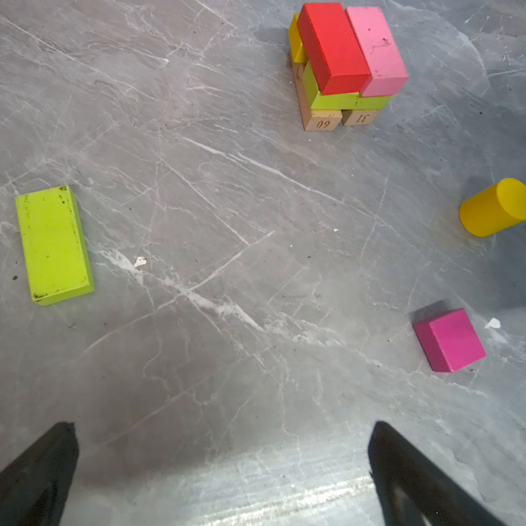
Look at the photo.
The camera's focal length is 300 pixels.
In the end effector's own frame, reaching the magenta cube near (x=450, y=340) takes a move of 14.4 centimetres to the right, 3.7 centimetres down and 8.8 centimetres forward.
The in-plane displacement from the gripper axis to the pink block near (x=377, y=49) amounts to 10.9 centimetres to the right and 11.8 centimetres up.
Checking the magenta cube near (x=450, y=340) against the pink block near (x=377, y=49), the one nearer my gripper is the magenta cube.
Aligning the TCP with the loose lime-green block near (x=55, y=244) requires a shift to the left.
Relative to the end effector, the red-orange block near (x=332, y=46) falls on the right.
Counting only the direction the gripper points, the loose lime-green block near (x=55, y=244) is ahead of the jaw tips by 9.9 centimetres.
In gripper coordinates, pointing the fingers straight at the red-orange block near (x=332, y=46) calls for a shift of 7.6 centimetres to the right and 11.9 centimetres up.
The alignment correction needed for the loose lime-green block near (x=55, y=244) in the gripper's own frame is 9.2 centimetres to the left and 2.0 centimetres up.
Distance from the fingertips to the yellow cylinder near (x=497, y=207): 23.9 centimetres.
